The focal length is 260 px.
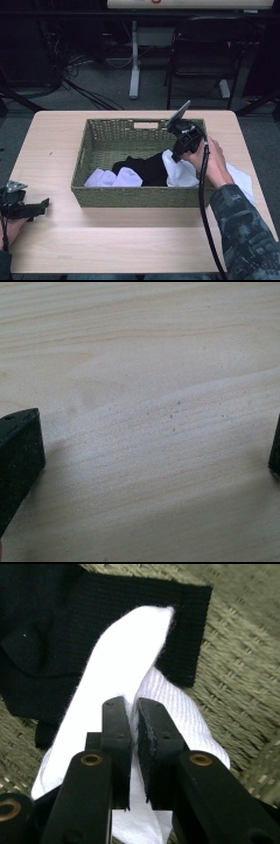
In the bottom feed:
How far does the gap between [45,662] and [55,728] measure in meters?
0.05

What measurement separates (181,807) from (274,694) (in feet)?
0.54

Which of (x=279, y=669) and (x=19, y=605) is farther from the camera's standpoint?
(x=279, y=669)

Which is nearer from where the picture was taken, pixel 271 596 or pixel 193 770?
pixel 193 770

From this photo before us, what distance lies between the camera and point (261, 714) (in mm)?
208

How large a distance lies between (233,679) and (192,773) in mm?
153

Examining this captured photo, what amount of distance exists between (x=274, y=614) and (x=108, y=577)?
125 millimetres

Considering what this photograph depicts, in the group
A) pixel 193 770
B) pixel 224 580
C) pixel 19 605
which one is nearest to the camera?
pixel 193 770

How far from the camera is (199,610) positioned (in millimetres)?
183

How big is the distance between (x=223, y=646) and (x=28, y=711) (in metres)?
0.15

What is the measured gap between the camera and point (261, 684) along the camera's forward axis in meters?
0.21

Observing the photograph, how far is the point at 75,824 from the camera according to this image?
0.162 ft

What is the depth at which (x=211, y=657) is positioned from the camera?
204 millimetres

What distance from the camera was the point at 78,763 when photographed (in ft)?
0.22

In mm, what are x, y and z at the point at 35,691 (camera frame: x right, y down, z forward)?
(-80, -10, 188)

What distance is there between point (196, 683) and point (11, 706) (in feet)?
0.46

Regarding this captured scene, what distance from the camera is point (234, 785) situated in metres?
0.07

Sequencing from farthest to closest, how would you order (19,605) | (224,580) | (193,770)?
(224,580), (19,605), (193,770)

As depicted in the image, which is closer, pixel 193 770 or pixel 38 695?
pixel 193 770

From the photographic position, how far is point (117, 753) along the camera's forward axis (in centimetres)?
7.6

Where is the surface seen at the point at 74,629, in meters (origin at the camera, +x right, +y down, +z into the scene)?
(-0.048, -0.055, 0.186)

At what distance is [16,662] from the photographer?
0.573ft

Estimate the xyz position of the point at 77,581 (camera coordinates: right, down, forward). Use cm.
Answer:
(-4.6, -9.0, 18.4)
